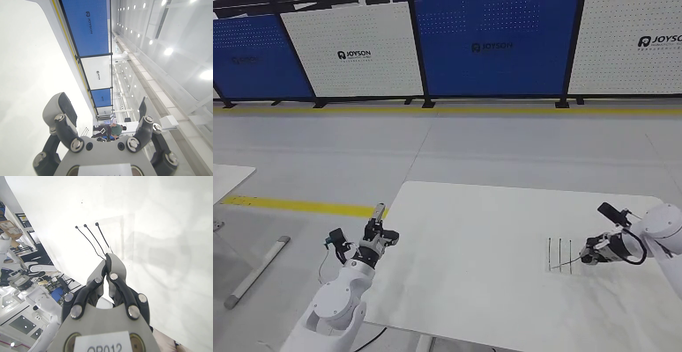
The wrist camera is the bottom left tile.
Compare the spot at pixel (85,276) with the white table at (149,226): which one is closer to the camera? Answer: The white table at (149,226).
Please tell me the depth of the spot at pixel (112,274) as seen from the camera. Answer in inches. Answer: About 3.5 inches.
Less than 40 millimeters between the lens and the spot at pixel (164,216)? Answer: No.
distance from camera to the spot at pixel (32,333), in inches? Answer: About 139.4 inches.
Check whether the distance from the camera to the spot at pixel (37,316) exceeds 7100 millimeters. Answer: No.
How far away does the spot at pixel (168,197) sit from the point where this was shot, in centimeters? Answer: About 9.4 centimeters.
